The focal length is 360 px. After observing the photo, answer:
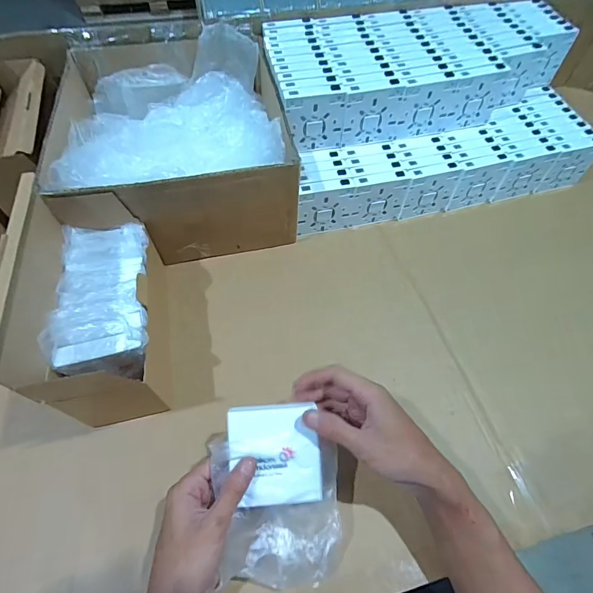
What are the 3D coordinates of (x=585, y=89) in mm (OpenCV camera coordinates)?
(668, -480, 838)

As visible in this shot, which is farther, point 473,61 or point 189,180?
point 473,61

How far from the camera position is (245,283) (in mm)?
524

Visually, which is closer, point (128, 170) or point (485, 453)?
point (485, 453)

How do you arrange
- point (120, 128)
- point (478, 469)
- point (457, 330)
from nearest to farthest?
point (478, 469) < point (457, 330) < point (120, 128)

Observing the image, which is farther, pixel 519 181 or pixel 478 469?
pixel 519 181

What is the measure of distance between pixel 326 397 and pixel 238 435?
0.10 meters

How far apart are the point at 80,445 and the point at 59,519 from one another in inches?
2.87

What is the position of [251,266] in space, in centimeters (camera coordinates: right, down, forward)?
(-6.8, -4.5, 54.3)

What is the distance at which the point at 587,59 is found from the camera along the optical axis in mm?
793

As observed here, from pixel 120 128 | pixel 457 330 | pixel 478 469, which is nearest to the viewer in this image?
pixel 478 469

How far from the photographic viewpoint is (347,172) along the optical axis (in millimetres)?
538

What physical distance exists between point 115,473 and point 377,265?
1.443 ft

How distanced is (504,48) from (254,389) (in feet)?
2.11

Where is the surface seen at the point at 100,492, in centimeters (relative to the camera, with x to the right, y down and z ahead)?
(-21.2, 21.2, 39.1)

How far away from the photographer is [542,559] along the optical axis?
3.319ft

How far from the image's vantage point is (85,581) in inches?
13.75

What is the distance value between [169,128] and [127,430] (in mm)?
448

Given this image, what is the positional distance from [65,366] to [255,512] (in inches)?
9.19

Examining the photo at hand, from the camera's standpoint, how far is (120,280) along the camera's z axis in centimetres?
41.3

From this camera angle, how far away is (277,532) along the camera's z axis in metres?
0.33

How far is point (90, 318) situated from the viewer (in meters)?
0.38

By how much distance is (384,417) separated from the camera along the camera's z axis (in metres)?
0.32
